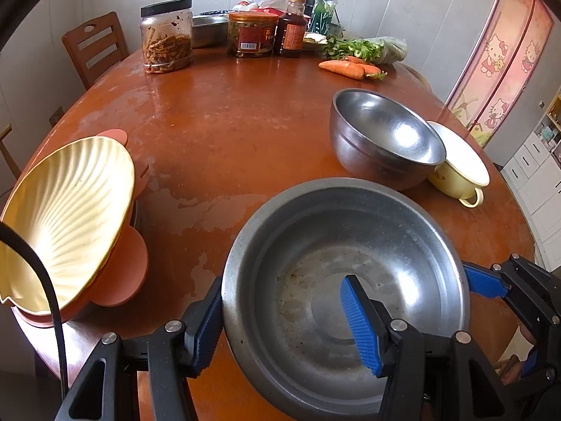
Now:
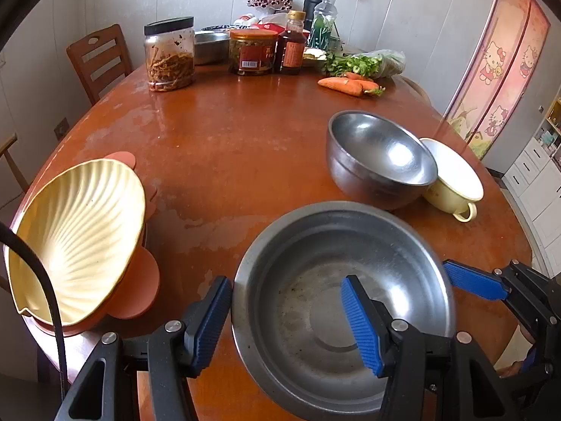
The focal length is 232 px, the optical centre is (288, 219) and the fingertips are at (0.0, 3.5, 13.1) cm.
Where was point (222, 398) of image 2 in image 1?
[217, 392]
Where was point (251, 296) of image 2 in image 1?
[245, 284]
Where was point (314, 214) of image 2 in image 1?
[316, 191]
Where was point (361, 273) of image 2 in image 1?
[367, 257]
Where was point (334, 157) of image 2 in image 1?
[338, 133]
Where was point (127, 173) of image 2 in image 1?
[117, 149]
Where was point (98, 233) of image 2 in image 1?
[85, 215]
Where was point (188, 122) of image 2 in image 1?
[184, 102]
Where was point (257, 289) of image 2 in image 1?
[252, 275]
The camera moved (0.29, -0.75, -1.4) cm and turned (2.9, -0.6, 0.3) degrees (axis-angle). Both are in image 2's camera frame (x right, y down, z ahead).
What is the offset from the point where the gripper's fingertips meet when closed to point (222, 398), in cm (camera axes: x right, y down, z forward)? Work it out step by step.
Same point in image 1: (217, 392)
Lens distortion: too large to triangulate
Depth by eye ≈ 11.4 cm
Right of the camera ≈ -4.3 cm
Down from the camera ≈ 11.6 cm
Offset = (right, down, depth) - fingertips = (-4.3, 11.6, 11.4) - (0.0, 3.5, 13.1) = (-4.3, 8.1, -1.7) cm
Between the fingers? no
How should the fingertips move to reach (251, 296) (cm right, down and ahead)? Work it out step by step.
Same point in image 1: (245, 284)
Lens distortion: small
With the camera's turn undone = (245, 284) rotated by (-2.9, 0.6, -0.3) degrees = (247, 297)
Disparity in x = 247 - 251 = -4 px, too small to triangulate
Depth by eye ≈ 12.2 cm
Right of the camera ≈ -2.0 cm
Down from the camera ≈ 4.2 cm
Offset = (right, down, depth) - fingertips = (-2.0, 4.2, 12.2) - (0.0, 3.5, 13.1) = (-2.0, 0.7, -0.9) cm
Between the fingers? maybe
